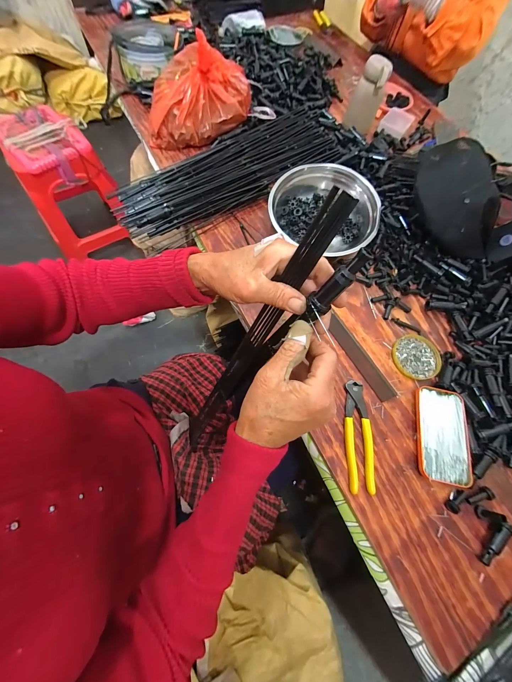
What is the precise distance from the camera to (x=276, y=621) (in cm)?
52.3

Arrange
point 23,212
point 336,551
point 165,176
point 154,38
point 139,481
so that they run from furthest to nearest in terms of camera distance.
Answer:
point 23,212 → point 336,551 → point 154,38 → point 165,176 → point 139,481

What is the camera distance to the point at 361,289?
1.749 ft

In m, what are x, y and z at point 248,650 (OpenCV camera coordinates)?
(-0.015, 0.617, 0.513)

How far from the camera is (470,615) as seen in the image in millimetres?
343

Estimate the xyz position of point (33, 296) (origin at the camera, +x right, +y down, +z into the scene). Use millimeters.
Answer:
(-218, -43, 253)

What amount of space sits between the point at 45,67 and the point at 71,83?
174 millimetres

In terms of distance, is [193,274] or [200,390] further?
[200,390]

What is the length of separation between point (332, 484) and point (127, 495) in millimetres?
296

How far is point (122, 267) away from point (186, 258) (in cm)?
9.2

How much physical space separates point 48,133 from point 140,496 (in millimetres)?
1378

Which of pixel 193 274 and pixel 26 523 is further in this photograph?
pixel 193 274

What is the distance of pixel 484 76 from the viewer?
132.4 cm

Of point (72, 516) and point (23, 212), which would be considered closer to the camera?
point (72, 516)

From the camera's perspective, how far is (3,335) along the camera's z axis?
0.248 metres

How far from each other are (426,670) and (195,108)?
109.9 centimetres

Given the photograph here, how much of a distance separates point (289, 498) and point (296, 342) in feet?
3.434

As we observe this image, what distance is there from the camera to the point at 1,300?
231mm

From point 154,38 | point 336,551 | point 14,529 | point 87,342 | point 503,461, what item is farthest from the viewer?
point 87,342

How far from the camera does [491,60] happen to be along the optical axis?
1272 millimetres

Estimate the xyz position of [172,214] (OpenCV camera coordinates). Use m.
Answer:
(-0.172, -0.260, 0.528)

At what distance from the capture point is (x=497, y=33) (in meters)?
1.233

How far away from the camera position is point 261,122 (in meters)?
0.651
